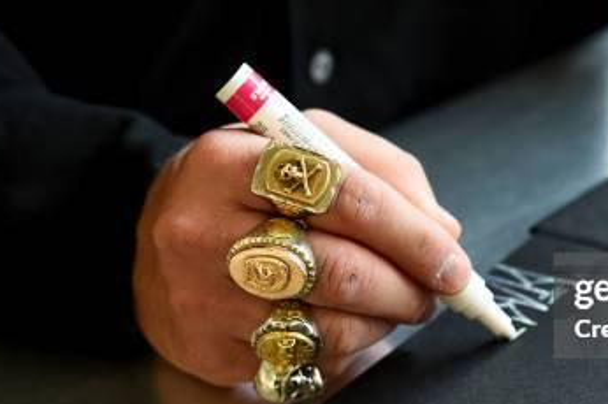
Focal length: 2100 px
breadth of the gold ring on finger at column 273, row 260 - 1.0 inches
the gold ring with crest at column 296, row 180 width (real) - 1.0 inches
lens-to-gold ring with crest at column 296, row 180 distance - 24.8 inches
